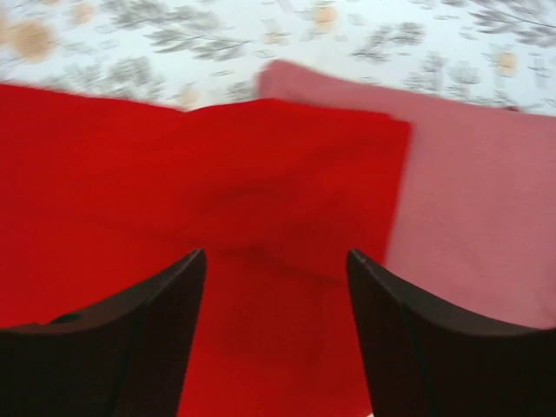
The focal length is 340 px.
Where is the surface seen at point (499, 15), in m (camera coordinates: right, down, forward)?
(0.162, -0.145, 0.248)

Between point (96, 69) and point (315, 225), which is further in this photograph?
point (96, 69)

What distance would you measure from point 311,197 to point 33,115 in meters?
0.20

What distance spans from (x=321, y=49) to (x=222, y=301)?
7.53 inches

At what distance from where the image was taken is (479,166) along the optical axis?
8.79 inches

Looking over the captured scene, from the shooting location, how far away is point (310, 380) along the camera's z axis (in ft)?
0.71

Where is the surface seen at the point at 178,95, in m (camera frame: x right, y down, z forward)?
(-0.073, -0.085, 0.247)

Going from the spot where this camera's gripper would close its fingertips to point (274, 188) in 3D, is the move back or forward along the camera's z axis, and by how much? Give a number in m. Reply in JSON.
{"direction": "forward", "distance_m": 0.071}

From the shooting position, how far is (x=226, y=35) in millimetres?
247

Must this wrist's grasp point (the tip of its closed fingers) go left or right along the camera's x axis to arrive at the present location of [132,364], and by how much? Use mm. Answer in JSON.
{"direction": "left", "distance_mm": 32}

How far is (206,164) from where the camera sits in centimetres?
22.9

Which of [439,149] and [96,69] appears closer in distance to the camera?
[439,149]

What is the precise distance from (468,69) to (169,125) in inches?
8.68

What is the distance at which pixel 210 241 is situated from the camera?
22.8 centimetres

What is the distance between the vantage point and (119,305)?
0.09 m

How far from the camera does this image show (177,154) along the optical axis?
0.765ft

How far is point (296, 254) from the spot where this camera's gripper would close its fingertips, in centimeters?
7.5

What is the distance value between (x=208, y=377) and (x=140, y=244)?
10.0cm

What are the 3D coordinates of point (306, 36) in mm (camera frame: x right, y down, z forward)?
(20, -128, 247)

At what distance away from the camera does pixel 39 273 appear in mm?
240

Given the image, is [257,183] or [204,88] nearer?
[257,183]

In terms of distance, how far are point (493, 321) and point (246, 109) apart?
0.19m

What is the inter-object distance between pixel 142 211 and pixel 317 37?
0.18 metres

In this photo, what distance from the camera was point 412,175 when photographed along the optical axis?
0.730ft

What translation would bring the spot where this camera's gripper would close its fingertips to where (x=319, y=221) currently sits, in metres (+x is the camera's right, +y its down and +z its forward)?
(0.028, -0.013, 0.072)
